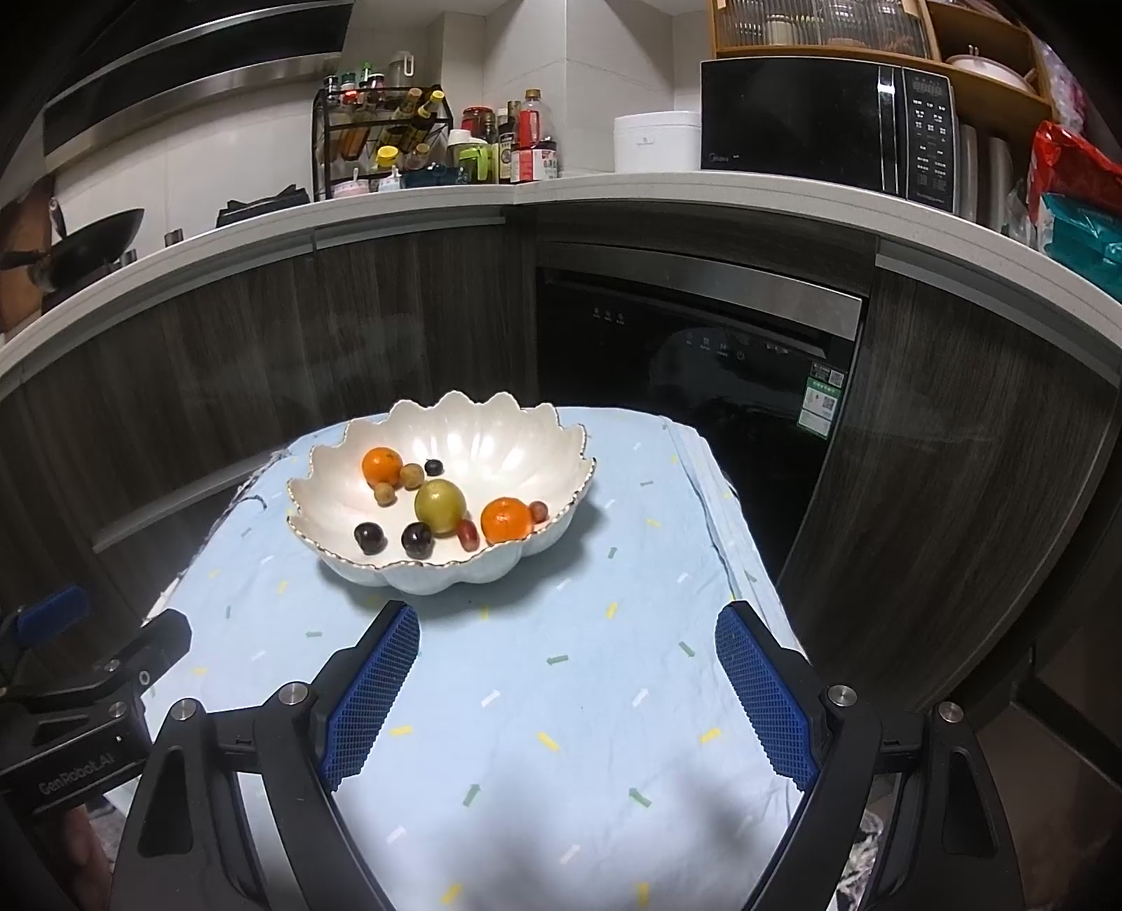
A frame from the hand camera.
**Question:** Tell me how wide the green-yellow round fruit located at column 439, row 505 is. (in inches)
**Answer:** ~1.9 inches.

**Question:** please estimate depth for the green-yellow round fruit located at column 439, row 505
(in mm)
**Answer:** ~364 millimeters.

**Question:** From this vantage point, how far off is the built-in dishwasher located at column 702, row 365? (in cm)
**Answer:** ~55.5 centimeters.

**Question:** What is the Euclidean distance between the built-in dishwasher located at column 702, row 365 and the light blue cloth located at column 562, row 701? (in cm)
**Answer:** ~46.5 centimeters.

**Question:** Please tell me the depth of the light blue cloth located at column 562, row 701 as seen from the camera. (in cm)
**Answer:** ~25.5 centimeters.

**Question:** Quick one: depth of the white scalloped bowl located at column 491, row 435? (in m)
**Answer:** ~0.478 meters.

